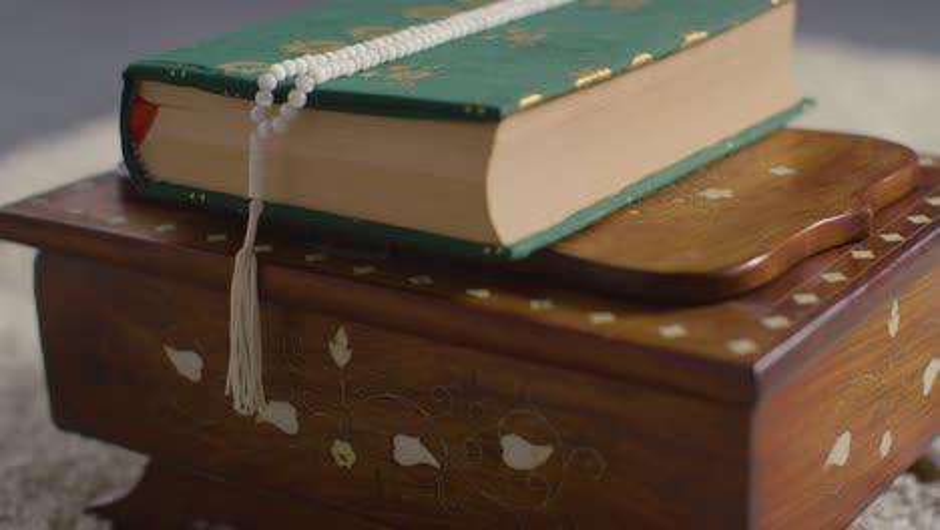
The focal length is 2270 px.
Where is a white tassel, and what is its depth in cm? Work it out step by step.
Position in the image: (246, 326)
Edge pixels: (244, 414), (252, 199)
Size in pixels = √((252 - 244)² + (414 - 199)²) = 215 px
Real size ≈ 8.5 cm
Depth = focal length · real size / size in pixels = 2270 · 8.5 / 215 = 89.7 cm
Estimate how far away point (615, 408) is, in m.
0.820
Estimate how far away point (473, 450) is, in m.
0.862
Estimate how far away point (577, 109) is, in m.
0.862
